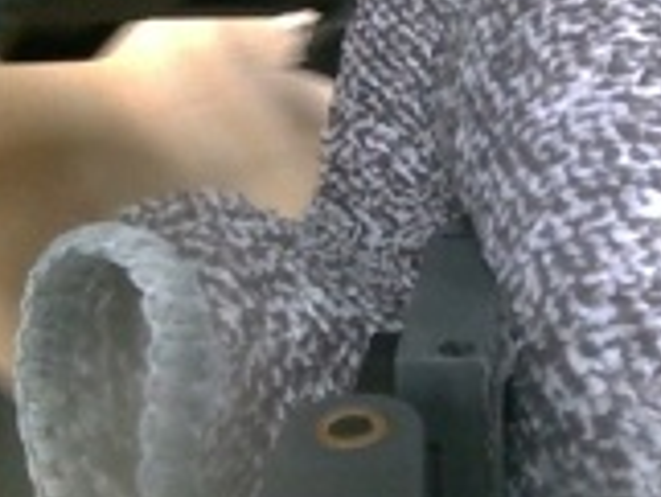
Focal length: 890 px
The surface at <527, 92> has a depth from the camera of 83mm.
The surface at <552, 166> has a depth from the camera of 78mm.
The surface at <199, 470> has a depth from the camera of 89mm.
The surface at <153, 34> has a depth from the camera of 190mm.
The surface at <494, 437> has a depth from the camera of 72mm.
